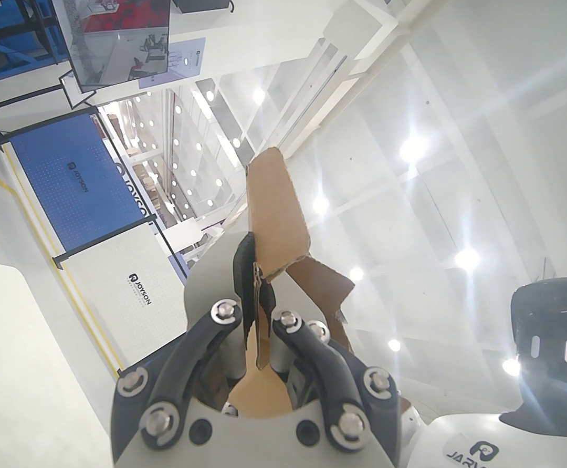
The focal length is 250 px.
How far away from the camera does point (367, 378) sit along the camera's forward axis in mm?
71

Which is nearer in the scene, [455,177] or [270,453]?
[270,453]

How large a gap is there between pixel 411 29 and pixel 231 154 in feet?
12.87

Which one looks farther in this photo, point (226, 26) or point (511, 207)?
point (511, 207)

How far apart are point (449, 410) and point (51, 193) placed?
705.7 centimetres

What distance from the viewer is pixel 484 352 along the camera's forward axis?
3999mm

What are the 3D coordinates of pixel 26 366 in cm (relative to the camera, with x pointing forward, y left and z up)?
(35.1, 44.4, -22.7)

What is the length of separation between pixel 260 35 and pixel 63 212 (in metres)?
3.32

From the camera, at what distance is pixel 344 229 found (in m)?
5.49

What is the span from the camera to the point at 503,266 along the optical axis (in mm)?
3750

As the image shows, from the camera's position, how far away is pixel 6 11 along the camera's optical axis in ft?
4.34

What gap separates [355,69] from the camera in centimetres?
419.0

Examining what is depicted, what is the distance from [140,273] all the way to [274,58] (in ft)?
12.21

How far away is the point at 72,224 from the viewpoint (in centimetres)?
248.7

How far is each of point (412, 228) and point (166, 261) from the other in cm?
400.5

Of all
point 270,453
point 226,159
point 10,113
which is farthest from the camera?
point 226,159

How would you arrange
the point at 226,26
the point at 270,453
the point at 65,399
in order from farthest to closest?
the point at 226,26 → the point at 65,399 → the point at 270,453

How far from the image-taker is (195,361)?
6.7 centimetres

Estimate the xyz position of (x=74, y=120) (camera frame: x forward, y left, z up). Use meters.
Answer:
(2.693, 2.419, 1.341)

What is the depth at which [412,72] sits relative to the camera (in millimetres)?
4012

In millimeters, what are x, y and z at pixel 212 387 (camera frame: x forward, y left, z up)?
(77, 23, -51)

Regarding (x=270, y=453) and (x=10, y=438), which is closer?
(x=270, y=453)

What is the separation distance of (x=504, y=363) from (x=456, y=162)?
3.12m
